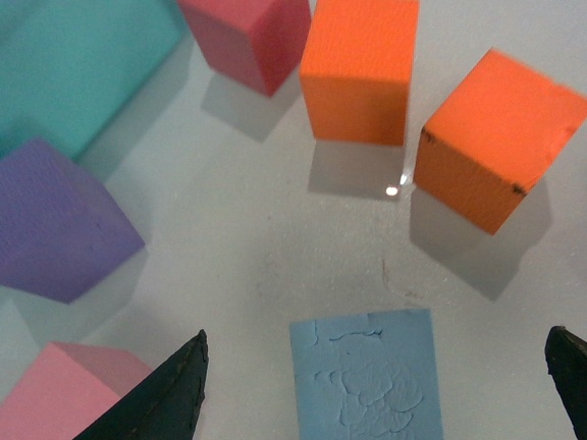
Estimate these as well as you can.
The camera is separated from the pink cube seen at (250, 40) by 235 millimetres.
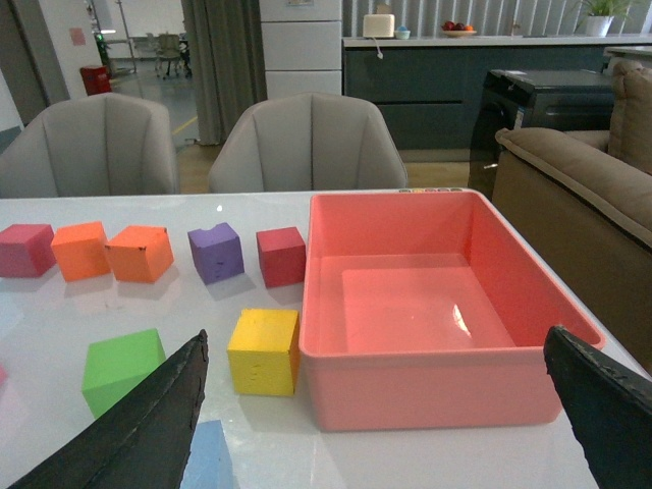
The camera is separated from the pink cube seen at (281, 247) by 548 millimetres.
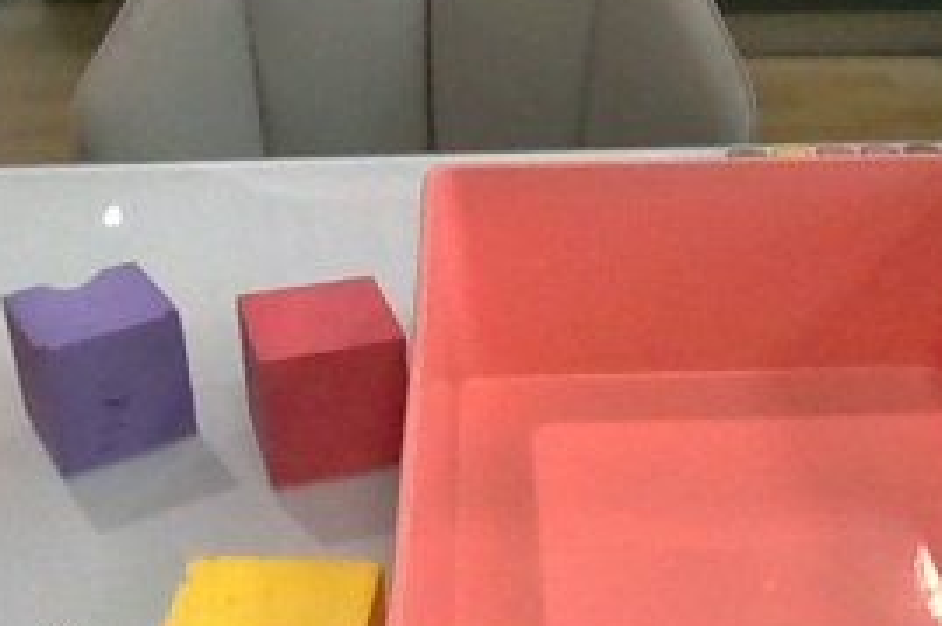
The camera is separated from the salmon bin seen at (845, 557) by 523 millimetres.
